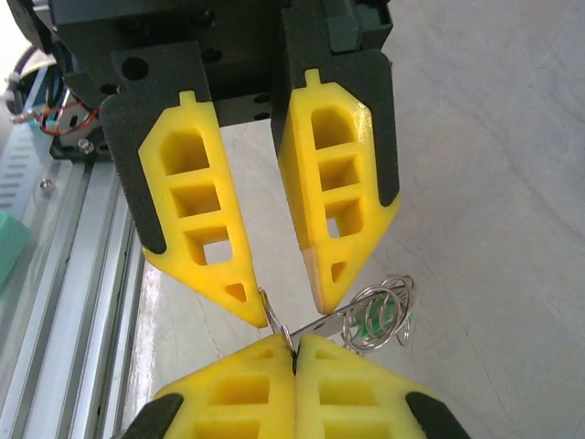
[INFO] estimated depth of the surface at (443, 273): 30.0 centimeters
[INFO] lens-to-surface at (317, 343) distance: 8.5 centimeters
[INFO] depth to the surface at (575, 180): 35.4 centimeters
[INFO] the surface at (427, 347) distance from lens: 27.0 centimeters
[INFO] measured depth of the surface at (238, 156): 35.3 centimeters
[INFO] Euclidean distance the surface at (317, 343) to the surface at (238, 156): 28.8 centimeters
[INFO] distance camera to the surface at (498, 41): 46.2 centimeters
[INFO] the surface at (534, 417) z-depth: 24.9 centimeters
